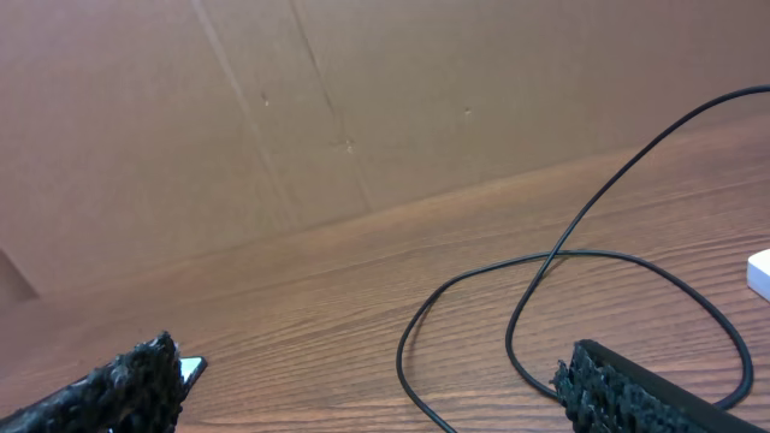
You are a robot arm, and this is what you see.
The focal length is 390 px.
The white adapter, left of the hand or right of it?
Right.
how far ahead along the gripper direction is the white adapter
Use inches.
6.6 inches.
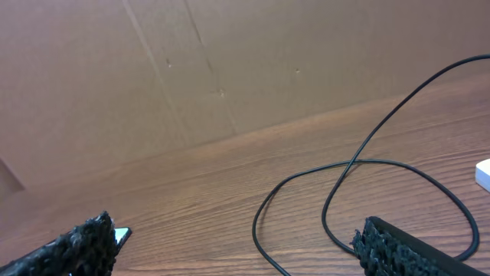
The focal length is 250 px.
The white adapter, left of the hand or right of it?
Right.
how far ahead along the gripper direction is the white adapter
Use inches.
6.6 inches.
